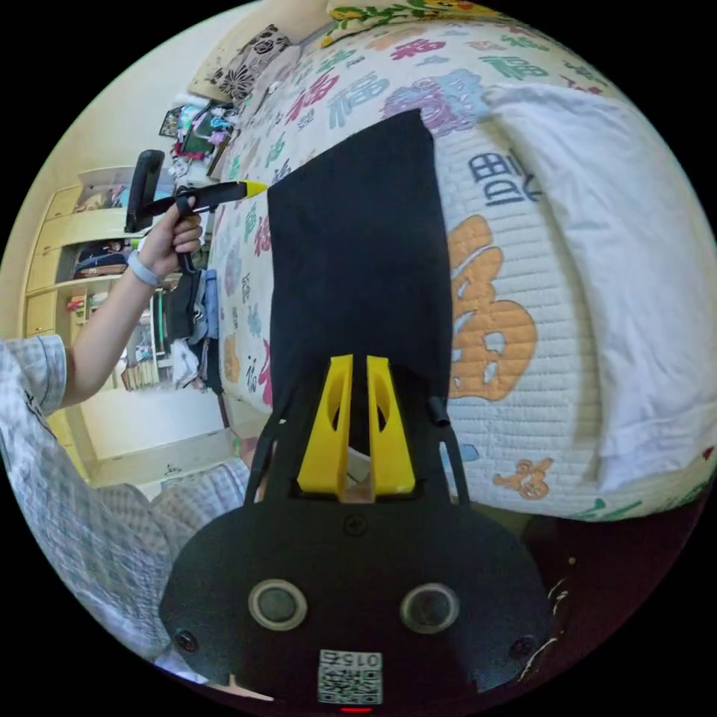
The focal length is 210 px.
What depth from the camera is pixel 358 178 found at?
171 millimetres

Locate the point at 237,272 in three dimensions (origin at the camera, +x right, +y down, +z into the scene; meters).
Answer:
(-0.301, -0.227, 0.436)

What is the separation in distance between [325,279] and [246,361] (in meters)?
0.333

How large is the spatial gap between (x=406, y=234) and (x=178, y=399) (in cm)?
282.5

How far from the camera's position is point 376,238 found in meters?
0.173

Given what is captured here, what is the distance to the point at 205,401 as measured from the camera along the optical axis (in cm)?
222.3

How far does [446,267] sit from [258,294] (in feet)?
1.119

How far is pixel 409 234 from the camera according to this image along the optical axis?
6.04 inches

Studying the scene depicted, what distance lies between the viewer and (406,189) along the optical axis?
0.478 feet

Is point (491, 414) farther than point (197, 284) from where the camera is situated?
No

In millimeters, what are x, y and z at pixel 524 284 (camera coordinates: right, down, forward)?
(109, -54, 109)

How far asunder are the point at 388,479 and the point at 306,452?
2.9 cm

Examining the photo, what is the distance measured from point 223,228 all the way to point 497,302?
80.6cm

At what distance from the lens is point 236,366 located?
1.664ft

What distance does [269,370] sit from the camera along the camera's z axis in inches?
14.32

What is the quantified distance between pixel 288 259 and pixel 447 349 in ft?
0.782

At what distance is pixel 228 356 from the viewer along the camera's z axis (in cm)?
54.7

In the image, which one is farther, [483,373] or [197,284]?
[197,284]

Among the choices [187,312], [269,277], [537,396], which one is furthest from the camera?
[187,312]

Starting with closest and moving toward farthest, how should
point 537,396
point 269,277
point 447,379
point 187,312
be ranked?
point 537,396 < point 447,379 < point 269,277 < point 187,312

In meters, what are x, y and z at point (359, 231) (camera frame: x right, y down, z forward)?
(-0.001, -0.131, 0.182)

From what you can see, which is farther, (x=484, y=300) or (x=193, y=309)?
(x=193, y=309)

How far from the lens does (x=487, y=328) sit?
0.432 feet
